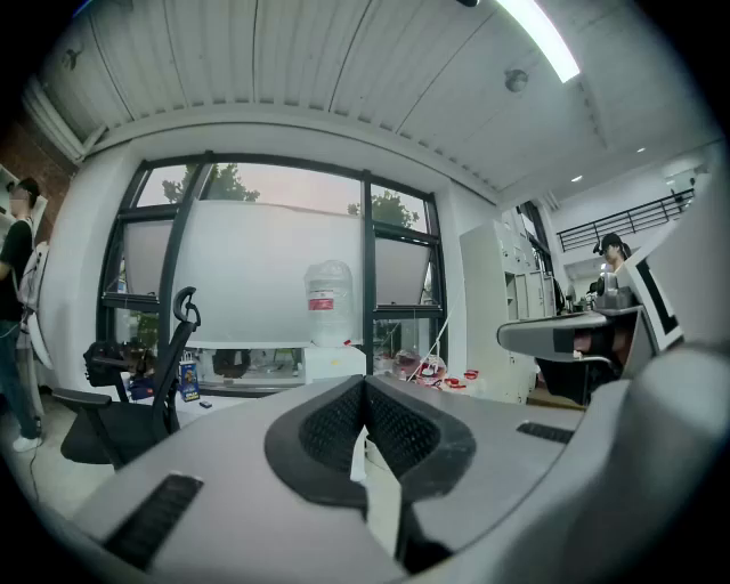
From where the picture was taken, the bottle seen at (327, 302) is about 0.85 m away.
The spot at pixel (405, 254) appears at a camera distance of 1.83 m.
The estimated depth of the spot at pixel (475, 331) from the camera is 1.44 m.
